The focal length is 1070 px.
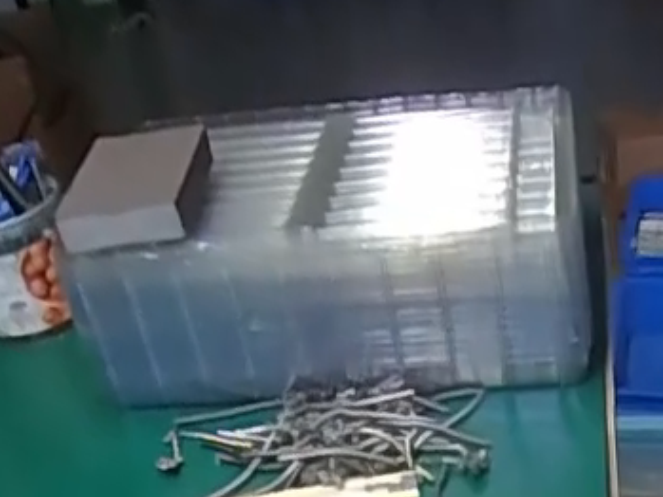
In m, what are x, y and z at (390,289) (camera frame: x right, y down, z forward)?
(0.030, 0.021, 0.548)

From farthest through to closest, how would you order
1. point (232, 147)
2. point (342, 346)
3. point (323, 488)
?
point (232, 147) > point (342, 346) > point (323, 488)

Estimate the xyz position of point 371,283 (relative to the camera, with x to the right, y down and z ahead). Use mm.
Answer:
(20, 18, 546)

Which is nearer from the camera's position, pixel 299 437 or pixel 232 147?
pixel 299 437

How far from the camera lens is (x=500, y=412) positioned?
0.557 metres

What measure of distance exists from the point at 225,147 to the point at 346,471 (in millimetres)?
223

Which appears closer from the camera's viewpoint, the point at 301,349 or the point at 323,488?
the point at 323,488

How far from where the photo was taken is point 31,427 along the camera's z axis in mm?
748

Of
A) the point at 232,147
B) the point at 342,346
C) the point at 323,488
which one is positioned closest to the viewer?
the point at 323,488

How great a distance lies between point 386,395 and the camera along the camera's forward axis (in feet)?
1.845

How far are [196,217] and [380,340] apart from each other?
0.119 m

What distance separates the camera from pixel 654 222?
176.1 cm

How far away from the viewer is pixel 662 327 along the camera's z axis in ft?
5.145

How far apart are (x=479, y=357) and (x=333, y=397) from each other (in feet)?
0.268

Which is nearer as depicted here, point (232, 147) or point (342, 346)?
point (342, 346)

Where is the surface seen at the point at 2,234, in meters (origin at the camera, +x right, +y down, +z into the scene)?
(-0.202, -0.009, 0.656)

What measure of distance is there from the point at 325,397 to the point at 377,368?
0.032 metres

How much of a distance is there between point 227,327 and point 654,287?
45.53 inches

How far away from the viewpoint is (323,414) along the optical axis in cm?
55.2

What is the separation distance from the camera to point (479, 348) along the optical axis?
0.556 meters

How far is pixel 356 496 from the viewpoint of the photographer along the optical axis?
507 mm

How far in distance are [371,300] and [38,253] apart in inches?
9.20

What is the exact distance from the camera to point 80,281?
1.864 ft
